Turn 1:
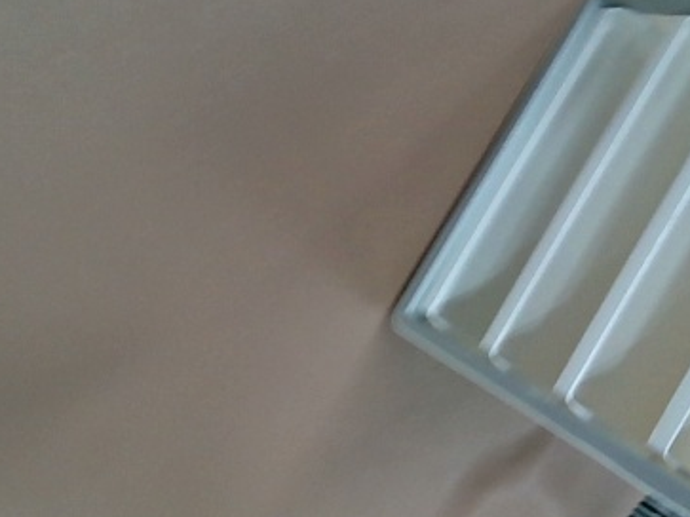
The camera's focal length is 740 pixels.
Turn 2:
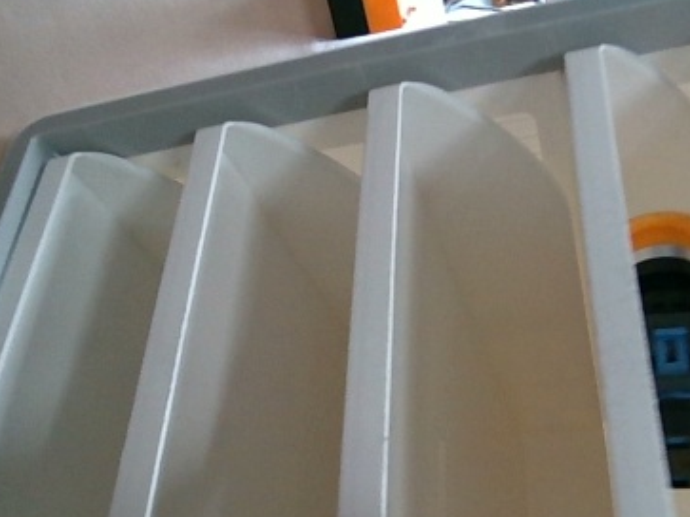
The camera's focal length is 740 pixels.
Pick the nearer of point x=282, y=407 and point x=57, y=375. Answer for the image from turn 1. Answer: point x=57, y=375
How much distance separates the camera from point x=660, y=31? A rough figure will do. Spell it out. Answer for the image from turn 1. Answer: nineteen inches
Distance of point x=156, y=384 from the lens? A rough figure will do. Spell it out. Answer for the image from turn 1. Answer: eighteen inches
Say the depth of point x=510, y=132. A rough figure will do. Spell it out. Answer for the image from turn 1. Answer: twenty inches
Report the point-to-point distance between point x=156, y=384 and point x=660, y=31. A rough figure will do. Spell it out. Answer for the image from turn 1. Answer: fifteen inches
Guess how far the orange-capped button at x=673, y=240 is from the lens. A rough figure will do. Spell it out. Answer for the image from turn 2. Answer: nine inches
